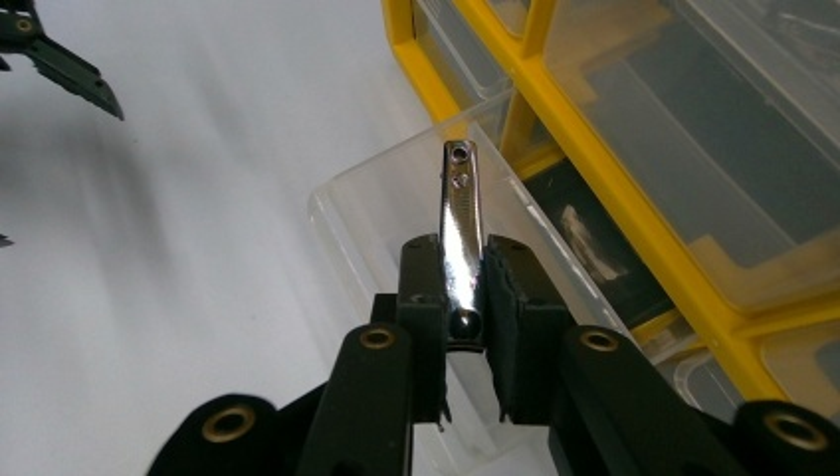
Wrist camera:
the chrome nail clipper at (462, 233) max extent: 4.8 cm
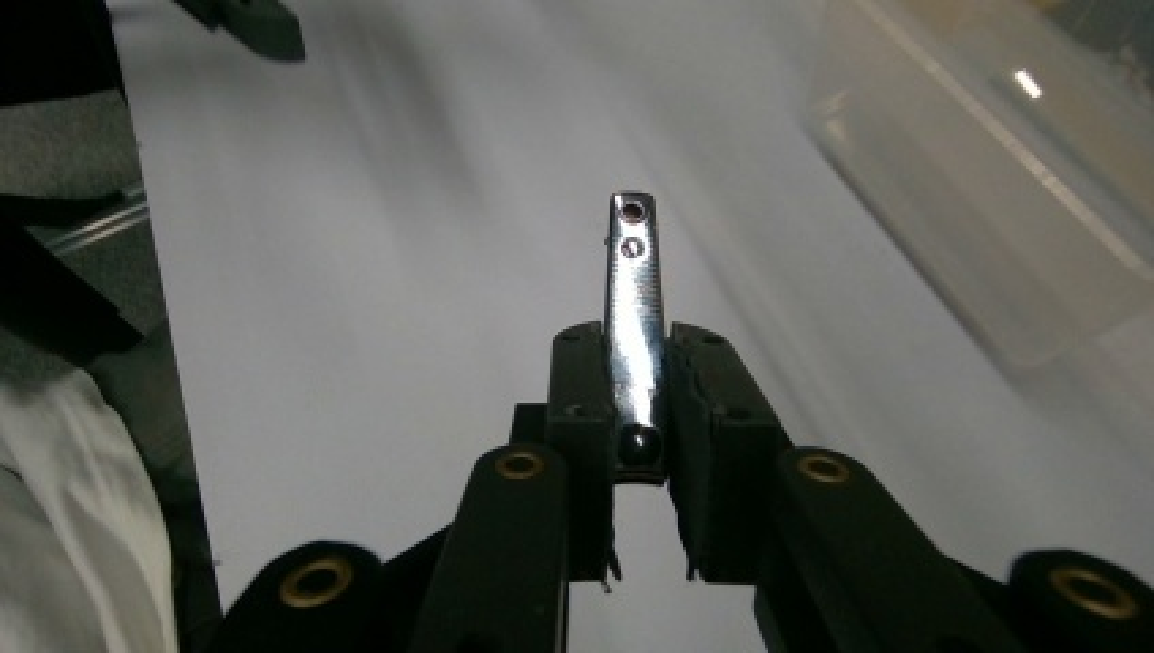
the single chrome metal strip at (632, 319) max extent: 4.6 cm
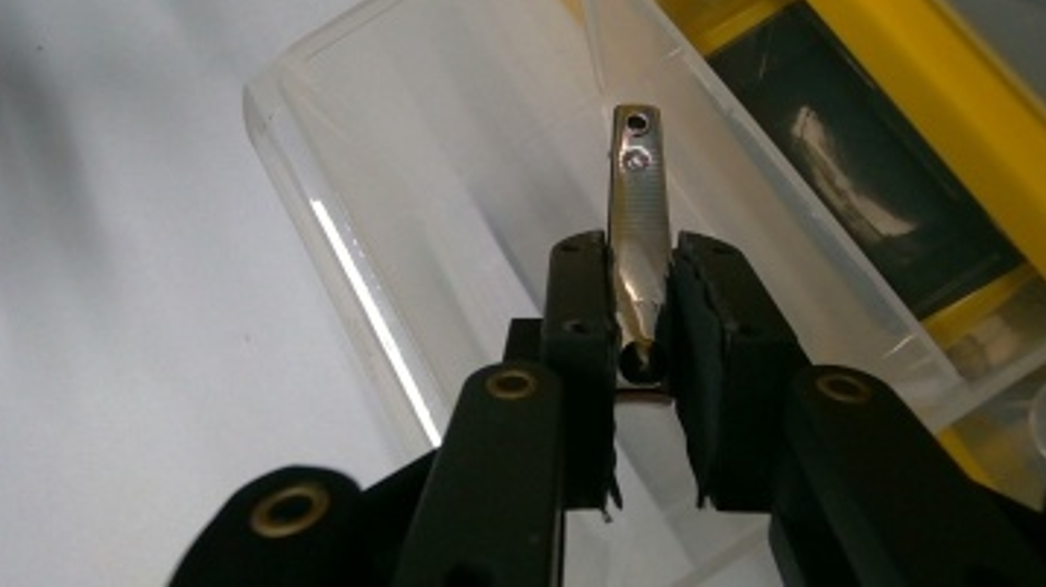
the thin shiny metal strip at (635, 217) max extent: 4.0 cm
